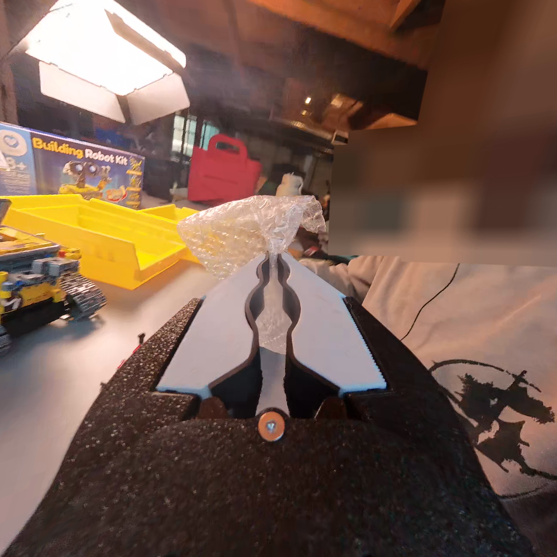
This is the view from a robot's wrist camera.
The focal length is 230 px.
The image puts the grey table @ (45, 376) at a depth of 259 mm.
The Euclidean distance from the grey table @ (45, 376) to the point at (368, 22) measures 4732 mm.
Between the point at (227, 144) and the point at (512, 451), the object deeper in the scene is the point at (227, 144).
The distance from the camera to the point at (368, 22) is 3094 mm.
